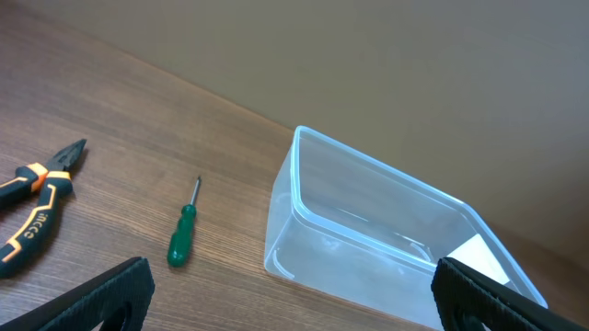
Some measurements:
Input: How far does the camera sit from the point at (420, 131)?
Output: Maybe 63.1 cm.
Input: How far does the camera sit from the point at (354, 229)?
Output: Maybe 43.3 cm.
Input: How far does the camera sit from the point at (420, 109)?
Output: Maybe 60.6 cm.
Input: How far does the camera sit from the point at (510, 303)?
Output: Maybe 6.4 cm.
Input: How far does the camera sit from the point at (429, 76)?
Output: Maybe 57.0 cm.
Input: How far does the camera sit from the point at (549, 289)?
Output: Maybe 61.2 cm.
